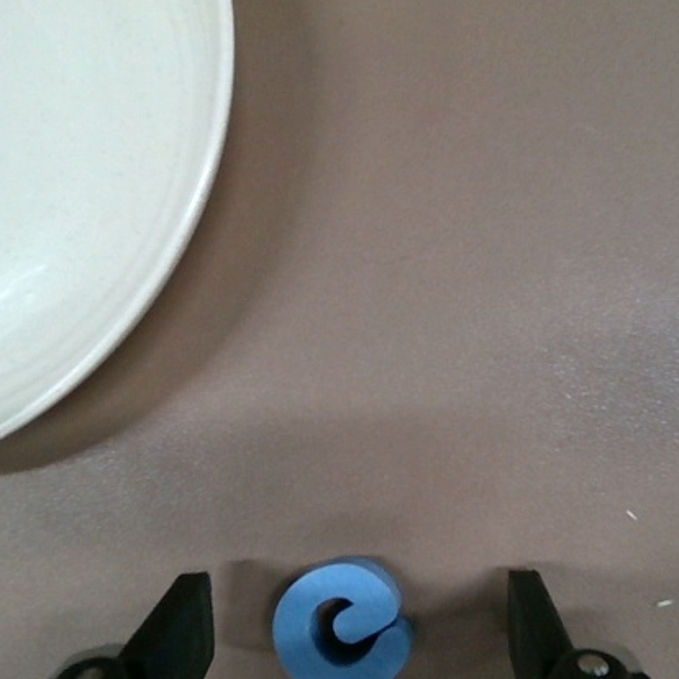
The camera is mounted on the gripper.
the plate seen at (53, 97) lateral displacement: Left by 8.6 centimeters
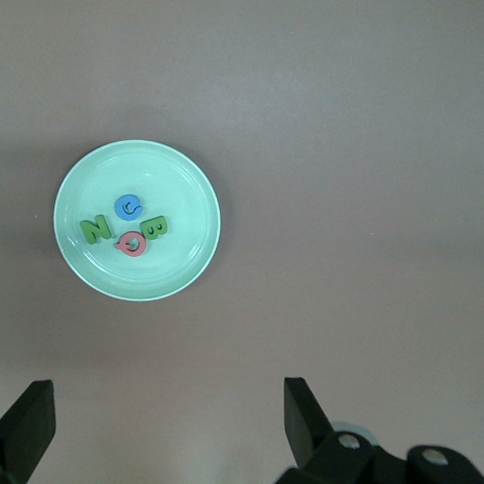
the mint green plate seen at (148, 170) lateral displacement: Left by 4.2 centimeters
